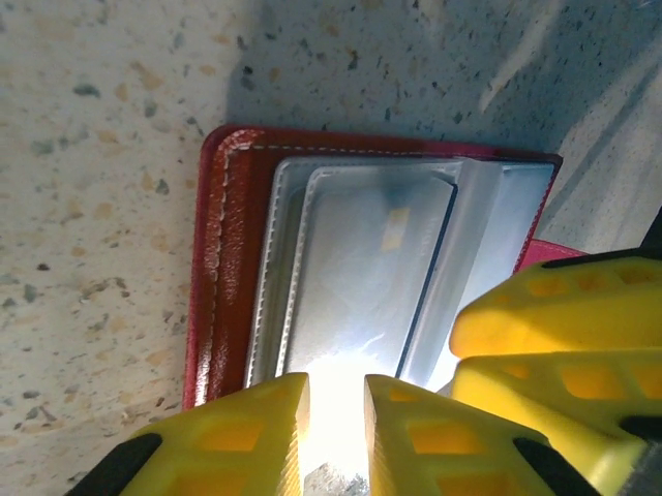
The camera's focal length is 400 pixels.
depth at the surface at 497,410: 0.090 meters.
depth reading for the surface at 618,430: 0.072 meters.
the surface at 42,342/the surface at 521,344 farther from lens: The surface at 521,344.
